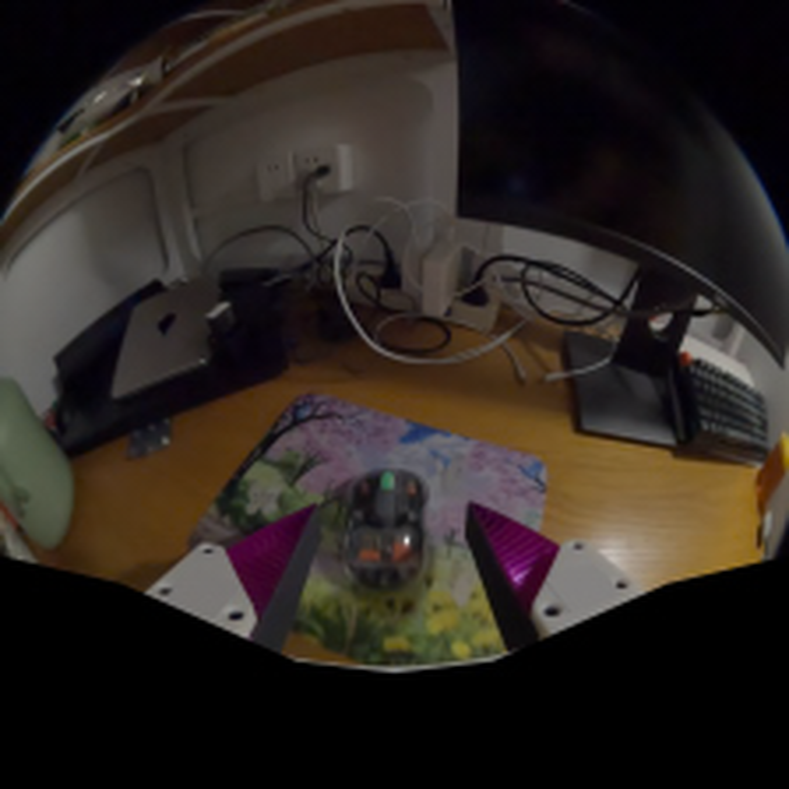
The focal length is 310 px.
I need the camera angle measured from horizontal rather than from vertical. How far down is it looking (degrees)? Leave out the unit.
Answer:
45
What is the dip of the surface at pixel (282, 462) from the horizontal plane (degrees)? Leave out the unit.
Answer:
1
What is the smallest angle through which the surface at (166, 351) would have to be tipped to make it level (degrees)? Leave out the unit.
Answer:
7
